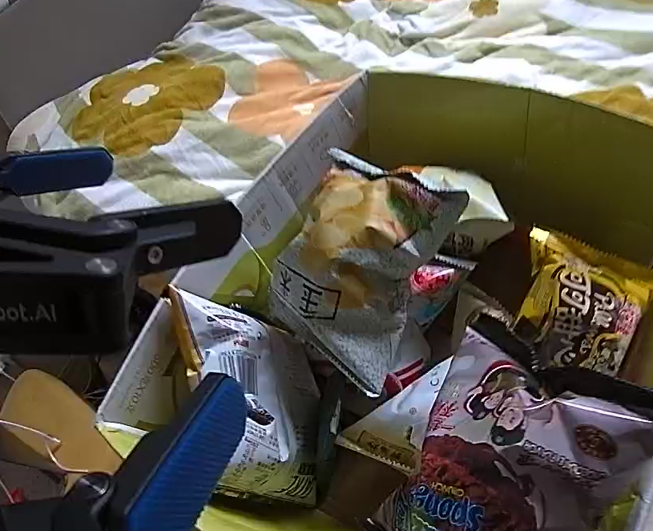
[request] Please report the distance between the lens and the spot at (328,70). [meters] Digits only.
[reply] 0.856
[request] Which is further off, the spot at (259,241) or the spot at (113,314)?
[reply] spot at (259,241)
[request] Work out how far the spot at (167,31) is from the camera's viewpoint. [meters] Digits only.
[reply] 1.043
[request] The spot at (451,99) vs the spot at (66,125): is the first one nearer the camera?
[reply] Yep.
[request] How far does the camera sit from the spot at (259,135) in meters? Digits only.
[reply] 0.773
[request] The spot at (451,99) from the spot at (66,125), distance in meters? Digits only.
[reply] 0.810
